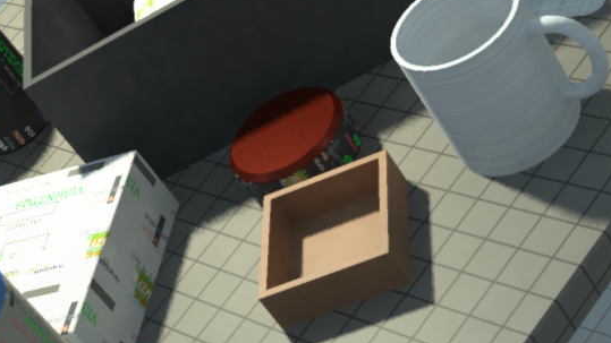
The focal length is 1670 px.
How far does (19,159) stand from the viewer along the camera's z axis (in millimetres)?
1312

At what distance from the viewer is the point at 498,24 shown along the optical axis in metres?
1.032

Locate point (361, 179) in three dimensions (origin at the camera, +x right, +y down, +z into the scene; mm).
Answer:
(35, 5, 1051)

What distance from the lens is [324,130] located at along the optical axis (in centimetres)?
107.6

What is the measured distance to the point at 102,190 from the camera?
43.86 inches

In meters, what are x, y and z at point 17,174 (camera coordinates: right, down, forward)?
(-0.225, 0.003, 1.297)

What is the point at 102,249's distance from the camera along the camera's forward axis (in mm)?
1070

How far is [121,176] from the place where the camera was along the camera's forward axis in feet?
3.657

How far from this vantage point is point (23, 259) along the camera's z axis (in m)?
1.105

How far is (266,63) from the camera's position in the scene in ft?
3.748

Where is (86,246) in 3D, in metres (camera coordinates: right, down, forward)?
(-0.142, 0.049, 1.079)

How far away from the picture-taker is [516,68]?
969 millimetres
